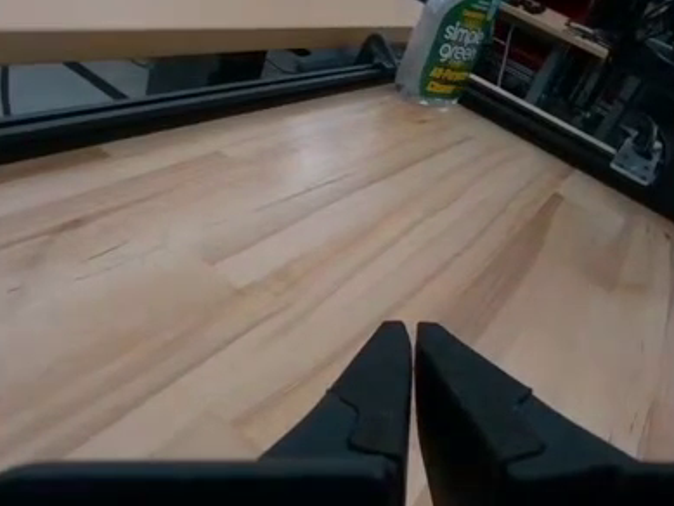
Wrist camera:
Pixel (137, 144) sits 0.407 m from the camera.
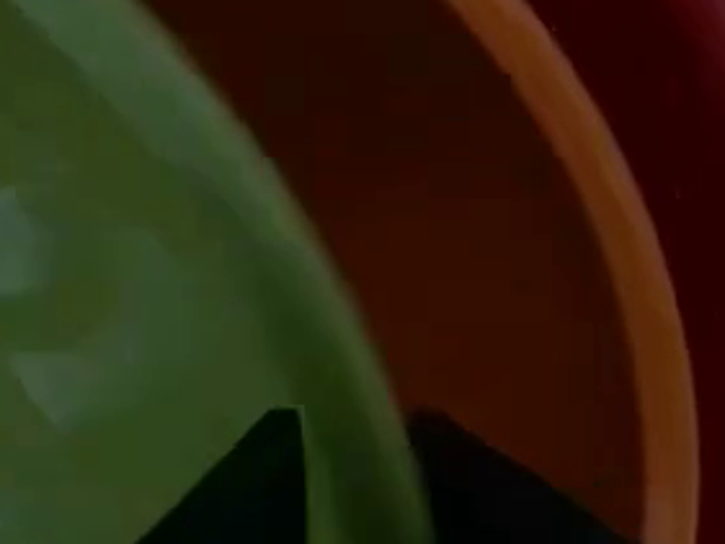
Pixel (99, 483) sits 0.143 m from the camera.
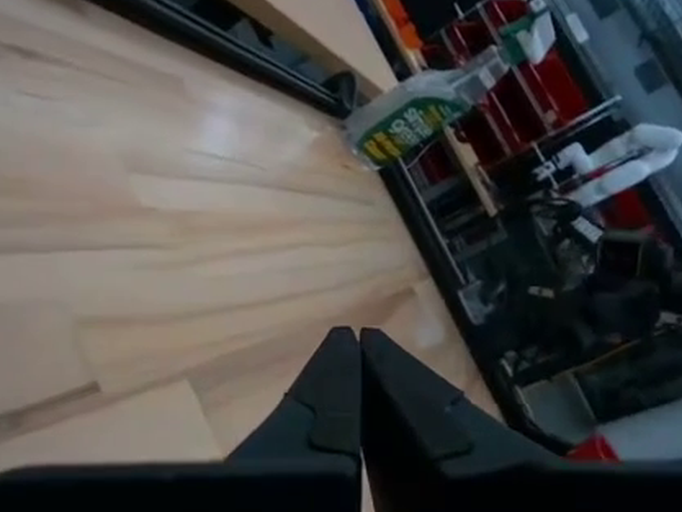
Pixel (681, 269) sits 0.605 m from the camera.
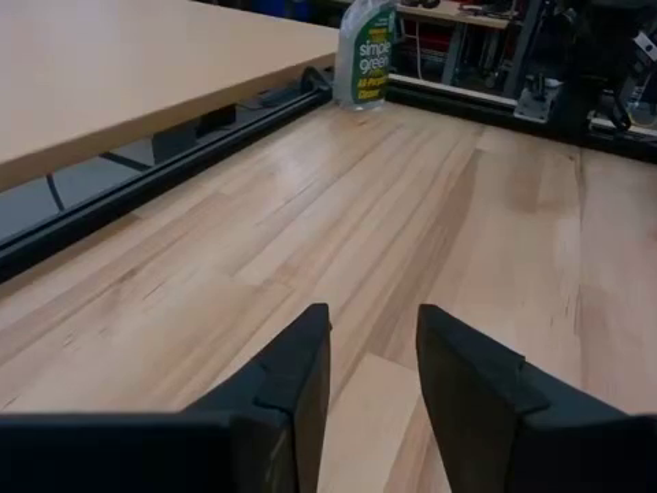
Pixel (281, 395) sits 0.063 m from the camera.
